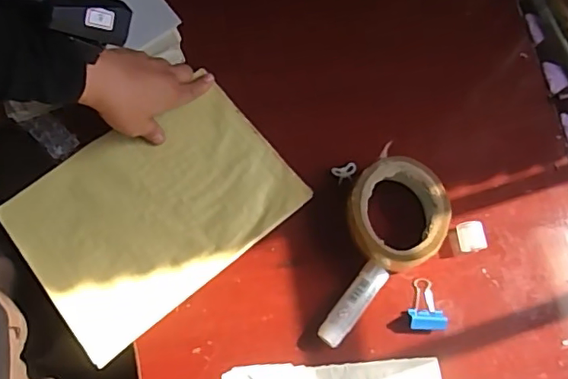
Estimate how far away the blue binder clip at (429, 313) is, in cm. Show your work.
Edges: (426, 279), (426, 331)
Real span ≈ 4.9 cm
Span in the image = 331 - 279 = 52 px
Focal length ≈ 540 px
Distance = focal length · real span / span in the image = 540 · 4.9 / 52 = 50.9 cm
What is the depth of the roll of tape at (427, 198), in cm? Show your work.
Edges: (399, 156), (399, 271)
Real span ≈ 11.1 cm
Span in the image = 271 - 156 = 115 px
Distance = focal length · real span / span in the image = 540 · 11.1 / 115 = 52.1 cm
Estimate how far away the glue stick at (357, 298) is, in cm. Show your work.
Edges: (381, 265), (324, 342)
Real span ≈ 8.9 cm
Span in the image = √((381 - 324)² + (342 - 265)²) = 96 px
Distance = focal length · real span / span in the image = 540 · 8.9 / 96 = 50.1 cm
